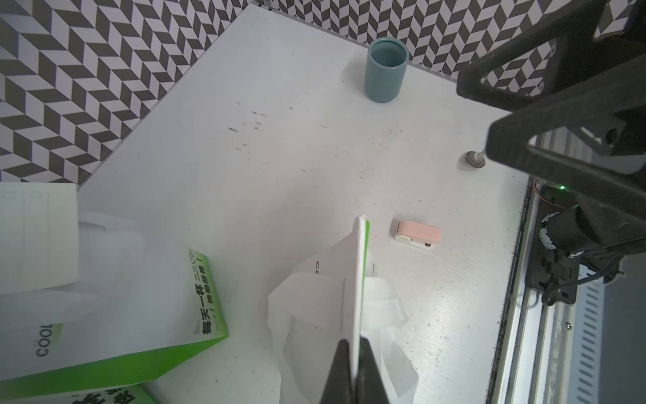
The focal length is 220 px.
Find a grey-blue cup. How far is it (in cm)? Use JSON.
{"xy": [387, 62], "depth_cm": 43.3}
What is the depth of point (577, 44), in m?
0.135
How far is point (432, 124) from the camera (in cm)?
44.5
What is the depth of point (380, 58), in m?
0.428
